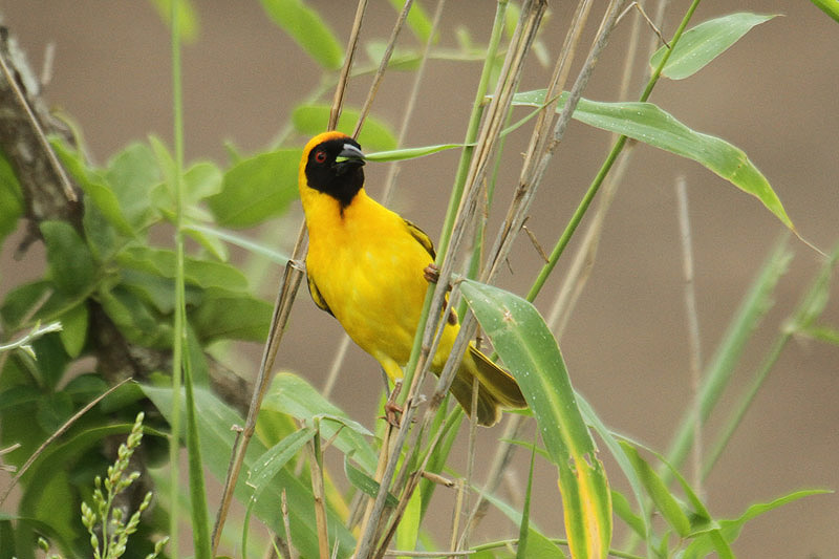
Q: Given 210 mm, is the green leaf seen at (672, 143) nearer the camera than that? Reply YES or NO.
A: NO
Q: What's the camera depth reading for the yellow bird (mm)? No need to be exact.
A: Depth: 636 mm.
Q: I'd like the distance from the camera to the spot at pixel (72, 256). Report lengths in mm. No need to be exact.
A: Looks like 626 mm.
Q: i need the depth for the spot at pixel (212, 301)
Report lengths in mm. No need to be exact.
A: Somewhere near 656 mm.
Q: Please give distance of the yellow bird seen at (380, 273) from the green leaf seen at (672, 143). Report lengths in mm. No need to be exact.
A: About 164 mm, straight-line.
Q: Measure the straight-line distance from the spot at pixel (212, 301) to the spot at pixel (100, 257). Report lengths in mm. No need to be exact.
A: About 53 mm, straight-line.
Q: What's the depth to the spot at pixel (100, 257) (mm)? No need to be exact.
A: That's 635 mm.
